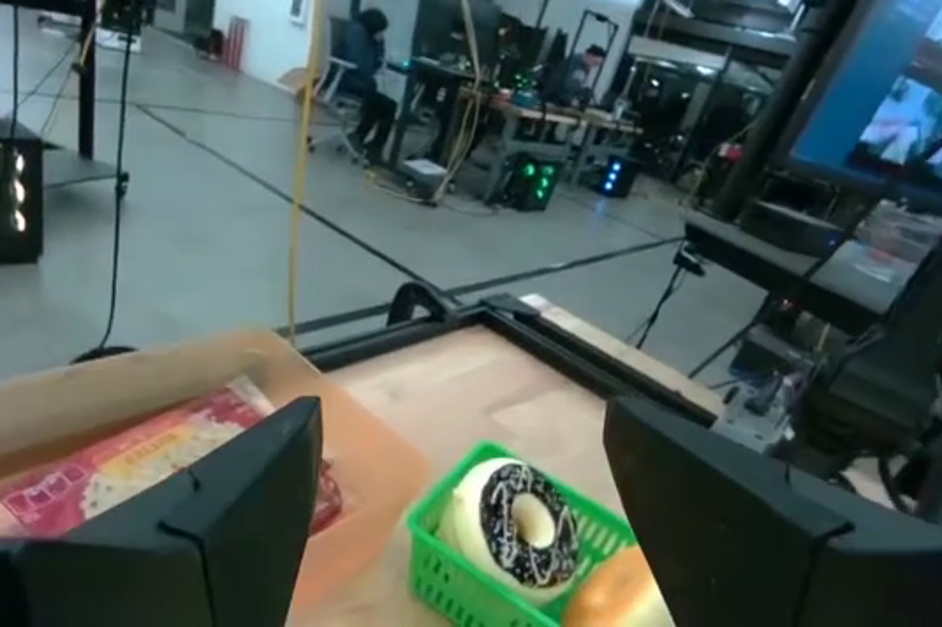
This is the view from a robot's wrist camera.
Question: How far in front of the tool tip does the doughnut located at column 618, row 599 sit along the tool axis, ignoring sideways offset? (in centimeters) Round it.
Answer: Close to 13 cm.

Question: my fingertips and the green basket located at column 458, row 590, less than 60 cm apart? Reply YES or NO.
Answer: YES

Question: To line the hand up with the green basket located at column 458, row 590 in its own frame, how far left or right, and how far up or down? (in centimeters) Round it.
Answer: Move 2 cm right and 19 cm down.

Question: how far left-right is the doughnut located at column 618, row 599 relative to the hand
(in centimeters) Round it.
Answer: My estimate is 10 cm right.

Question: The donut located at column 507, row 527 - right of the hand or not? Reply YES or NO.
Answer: YES

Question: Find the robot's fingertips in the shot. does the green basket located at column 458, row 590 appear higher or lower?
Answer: The green basket located at column 458, row 590 is lower in the shot.

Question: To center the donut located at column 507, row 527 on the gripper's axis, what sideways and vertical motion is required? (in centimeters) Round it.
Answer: It's 4 cm right and 16 cm down.

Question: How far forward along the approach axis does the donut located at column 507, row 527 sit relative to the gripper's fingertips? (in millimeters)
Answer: Around 154 mm to go.

